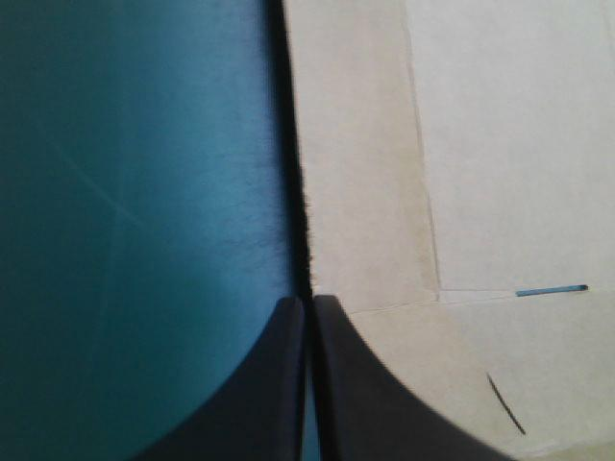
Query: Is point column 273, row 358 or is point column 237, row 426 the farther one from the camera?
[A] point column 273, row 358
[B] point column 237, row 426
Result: A
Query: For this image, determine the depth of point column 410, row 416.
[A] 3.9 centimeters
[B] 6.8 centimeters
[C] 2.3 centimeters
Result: B
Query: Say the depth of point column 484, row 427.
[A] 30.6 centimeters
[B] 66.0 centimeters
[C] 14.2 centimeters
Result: A
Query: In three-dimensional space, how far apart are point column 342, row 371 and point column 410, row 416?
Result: 1.6 centimeters
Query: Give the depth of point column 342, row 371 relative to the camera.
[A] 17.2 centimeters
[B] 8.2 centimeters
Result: B
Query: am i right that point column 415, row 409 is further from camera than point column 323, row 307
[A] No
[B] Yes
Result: A
